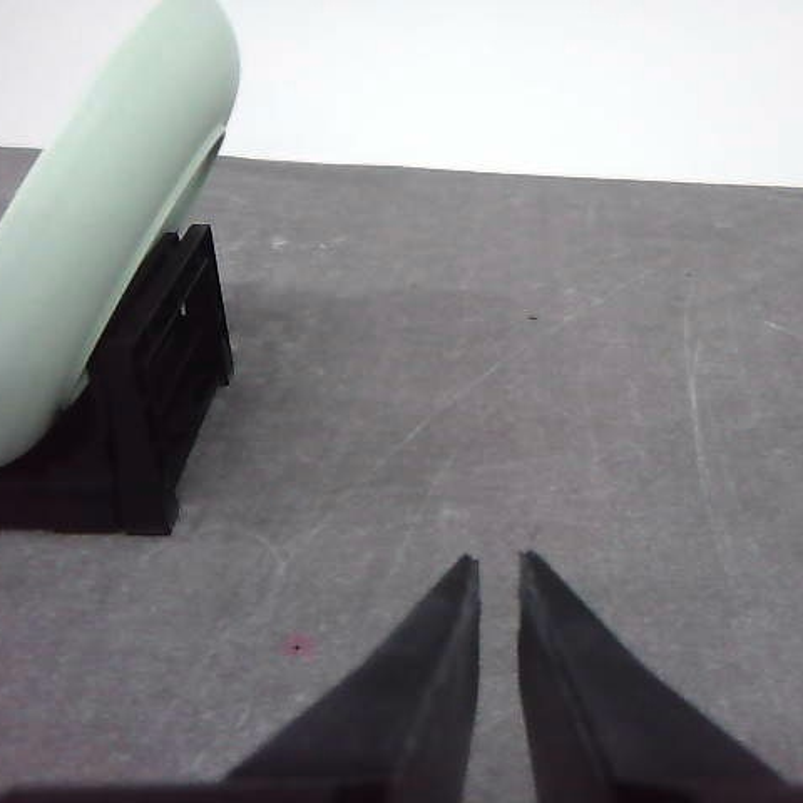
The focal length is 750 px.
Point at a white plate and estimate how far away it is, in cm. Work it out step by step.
Position in the image: (117, 183)
Opposite edges: (16, 197), (134, 269)
Apparent size = sqrt((134 - 16)^2 + (269 - 197)^2) = 138 px
Real size ≈ 4.1 cm
Depth = focal length * real size / apparent size = 750 * 4.1 / 138 = 22.3 cm
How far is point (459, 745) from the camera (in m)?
0.090
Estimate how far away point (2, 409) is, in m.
0.218
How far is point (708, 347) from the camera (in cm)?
43.5
